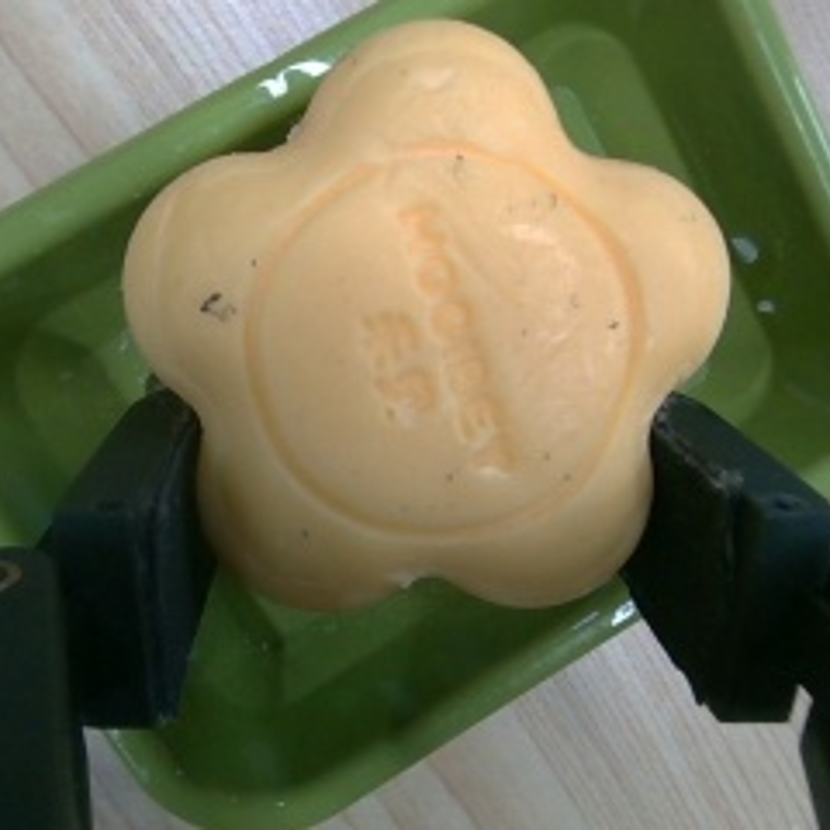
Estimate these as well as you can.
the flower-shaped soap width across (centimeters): 5.7
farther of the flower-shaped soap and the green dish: green dish
